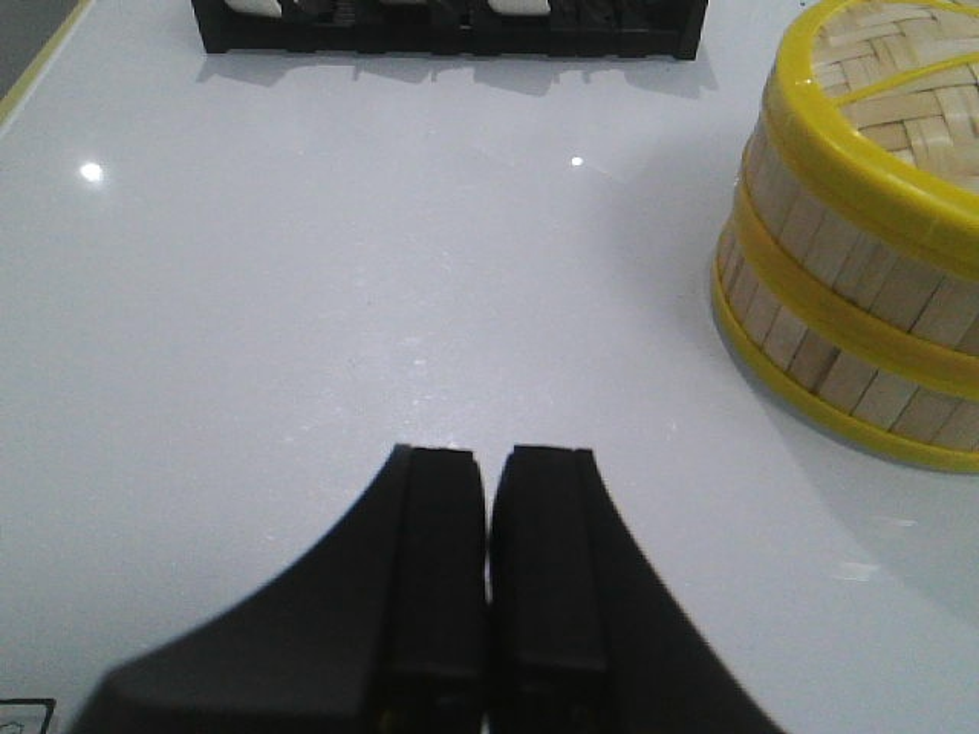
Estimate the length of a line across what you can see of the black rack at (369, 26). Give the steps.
Physical size ~ 39.8 cm
Edge pixels: (201, 29), (699, 29)
Size in pixels = 699 - 201 = 498 px
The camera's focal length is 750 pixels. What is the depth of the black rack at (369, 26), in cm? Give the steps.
Depth = focal length * physical size / size in pixels = 750 * 39.8 / 498 = 59.9 cm
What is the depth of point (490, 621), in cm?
9.1
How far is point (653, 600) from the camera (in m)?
0.083
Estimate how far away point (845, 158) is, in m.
0.307
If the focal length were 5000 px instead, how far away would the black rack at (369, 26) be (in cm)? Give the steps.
Depth = focal length * physical size / size in pixels = 5000 * 39.8 / 498 = 399.6 cm
